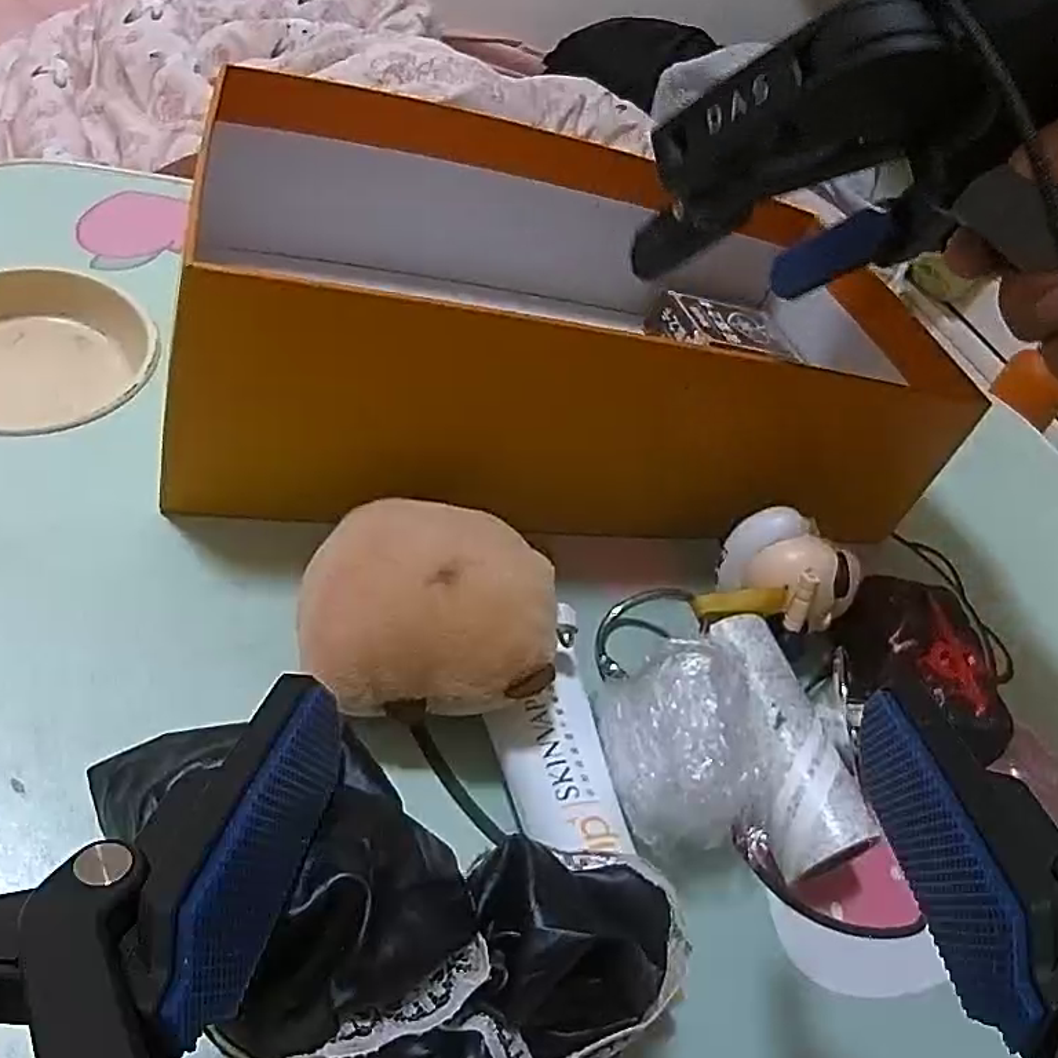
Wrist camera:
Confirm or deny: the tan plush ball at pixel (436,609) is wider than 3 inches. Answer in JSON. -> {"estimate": false}
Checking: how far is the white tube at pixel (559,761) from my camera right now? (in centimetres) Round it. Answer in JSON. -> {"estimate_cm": 17}
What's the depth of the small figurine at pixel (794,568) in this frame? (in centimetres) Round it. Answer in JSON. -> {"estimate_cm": 21}
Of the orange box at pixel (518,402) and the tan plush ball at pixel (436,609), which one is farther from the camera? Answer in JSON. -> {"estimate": "orange box"}
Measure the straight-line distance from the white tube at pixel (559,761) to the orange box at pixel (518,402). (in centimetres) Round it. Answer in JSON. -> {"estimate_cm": 8}
